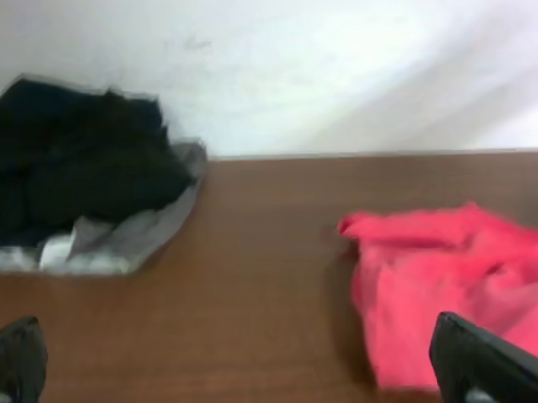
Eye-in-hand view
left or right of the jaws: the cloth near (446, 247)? Right
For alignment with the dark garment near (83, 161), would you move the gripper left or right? Left
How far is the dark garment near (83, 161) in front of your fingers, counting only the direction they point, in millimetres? 329 mm
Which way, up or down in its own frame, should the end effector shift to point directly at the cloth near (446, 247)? Down
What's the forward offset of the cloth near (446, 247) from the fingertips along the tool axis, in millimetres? 261 mm
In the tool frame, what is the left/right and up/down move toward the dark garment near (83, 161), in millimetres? 169 mm to the left, 84 mm down
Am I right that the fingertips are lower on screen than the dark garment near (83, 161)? Yes
